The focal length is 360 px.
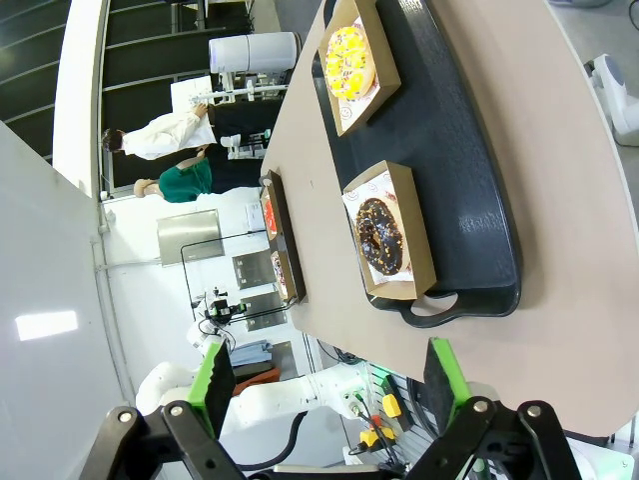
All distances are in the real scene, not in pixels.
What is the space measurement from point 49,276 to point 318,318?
2657 millimetres

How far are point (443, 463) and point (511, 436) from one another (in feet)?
0.090

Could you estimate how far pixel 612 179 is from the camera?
6.53 inches

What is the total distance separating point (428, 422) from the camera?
2.377 ft

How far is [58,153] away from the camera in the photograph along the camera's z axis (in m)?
3.216

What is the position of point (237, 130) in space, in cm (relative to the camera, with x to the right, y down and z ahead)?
(-64.5, -91.4, 265.4)

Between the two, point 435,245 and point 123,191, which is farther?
point 123,191

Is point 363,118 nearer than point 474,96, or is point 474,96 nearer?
point 474,96

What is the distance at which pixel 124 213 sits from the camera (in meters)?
4.012

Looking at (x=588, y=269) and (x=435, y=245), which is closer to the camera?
(x=588, y=269)

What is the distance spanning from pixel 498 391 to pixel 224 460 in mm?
313

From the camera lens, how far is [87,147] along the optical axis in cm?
334.1

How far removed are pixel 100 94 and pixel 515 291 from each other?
187.40 inches

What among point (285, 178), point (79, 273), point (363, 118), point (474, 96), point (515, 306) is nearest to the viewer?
point (515, 306)

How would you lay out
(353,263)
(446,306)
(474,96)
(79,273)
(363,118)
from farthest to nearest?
(79,273) > (353,263) > (363,118) > (446,306) > (474,96)

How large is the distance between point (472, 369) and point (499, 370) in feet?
0.142

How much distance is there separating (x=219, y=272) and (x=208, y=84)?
7.239ft

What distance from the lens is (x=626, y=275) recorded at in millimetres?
166

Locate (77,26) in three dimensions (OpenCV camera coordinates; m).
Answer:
(-3.071, -2.804, 3.198)

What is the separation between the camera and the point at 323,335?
87.9 cm

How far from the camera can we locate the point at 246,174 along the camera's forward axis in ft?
9.989

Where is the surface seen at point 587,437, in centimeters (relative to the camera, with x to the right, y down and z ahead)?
(21.2, 15.0, 20.2)

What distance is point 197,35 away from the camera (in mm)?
3985
